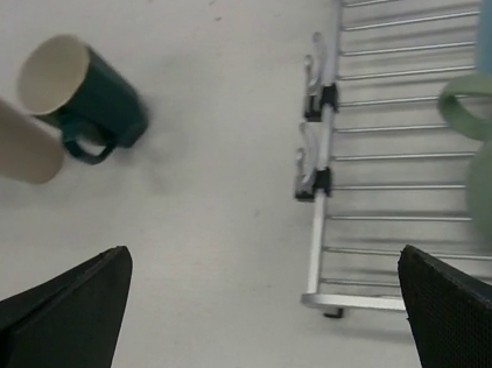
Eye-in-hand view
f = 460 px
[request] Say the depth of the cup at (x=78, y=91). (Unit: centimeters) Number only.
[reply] 39.0
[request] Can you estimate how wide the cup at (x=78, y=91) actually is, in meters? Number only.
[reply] 0.074
